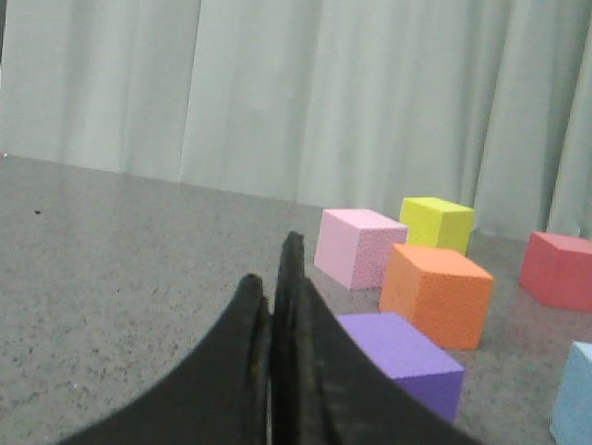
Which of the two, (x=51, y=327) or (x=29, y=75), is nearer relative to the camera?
(x=51, y=327)

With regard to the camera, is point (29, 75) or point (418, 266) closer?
point (418, 266)

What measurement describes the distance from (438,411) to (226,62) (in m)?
0.63

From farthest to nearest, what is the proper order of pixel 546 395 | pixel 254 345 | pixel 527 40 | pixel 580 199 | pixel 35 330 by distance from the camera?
pixel 580 199 → pixel 527 40 → pixel 546 395 → pixel 35 330 → pixel 254 345

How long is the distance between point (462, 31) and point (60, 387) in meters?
0.67

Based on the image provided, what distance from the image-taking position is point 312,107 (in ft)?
2.60

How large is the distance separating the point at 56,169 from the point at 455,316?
0.61m

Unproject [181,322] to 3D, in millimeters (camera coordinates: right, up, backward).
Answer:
(-83, -72, -394)

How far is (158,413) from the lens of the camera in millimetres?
67

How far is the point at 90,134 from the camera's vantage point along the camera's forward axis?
814 millimetres

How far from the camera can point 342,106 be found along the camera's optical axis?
792 mm

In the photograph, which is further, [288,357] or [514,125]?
[514,125]

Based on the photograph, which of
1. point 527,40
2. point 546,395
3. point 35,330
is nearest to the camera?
point 35,330

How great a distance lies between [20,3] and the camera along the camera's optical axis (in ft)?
2.53

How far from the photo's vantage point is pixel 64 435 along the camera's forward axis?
266 millimetres

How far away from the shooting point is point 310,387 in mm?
79

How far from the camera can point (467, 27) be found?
2.459 feet

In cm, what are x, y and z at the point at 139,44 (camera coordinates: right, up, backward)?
(-22.8, 25.8, -77.2)

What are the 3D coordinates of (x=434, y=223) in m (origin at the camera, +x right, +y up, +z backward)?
(0.161, -0.001, -0.634)

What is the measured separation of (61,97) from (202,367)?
82.4 centimetres

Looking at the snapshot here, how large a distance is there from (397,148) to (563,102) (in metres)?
0.24

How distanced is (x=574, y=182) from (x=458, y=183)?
0.524 feet

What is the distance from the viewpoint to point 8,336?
341mm
